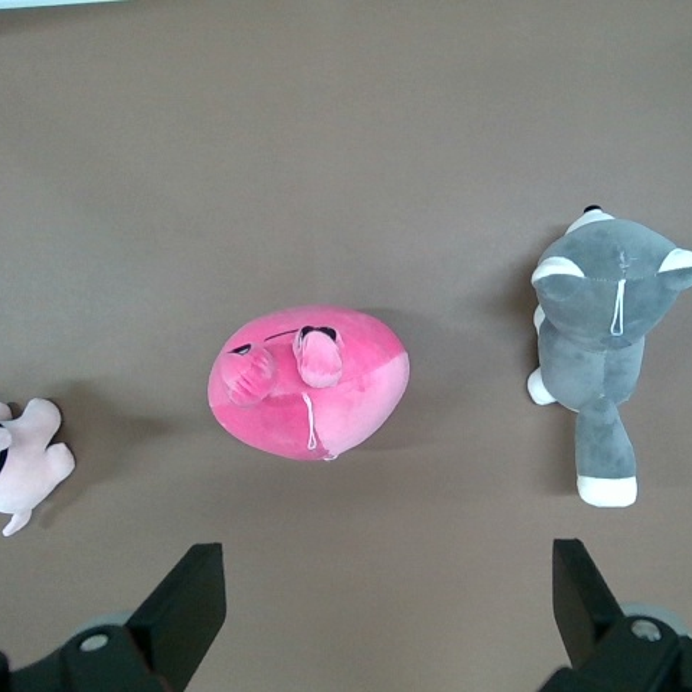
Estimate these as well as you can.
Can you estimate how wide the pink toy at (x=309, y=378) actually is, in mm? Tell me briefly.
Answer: The width across the pink toy at (x=309, y=378) works out to 179mm.
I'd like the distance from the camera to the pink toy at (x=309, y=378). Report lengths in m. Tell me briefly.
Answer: The estimated depth of the pink toy at (x=309, y=378) from the camera is 0.43m.
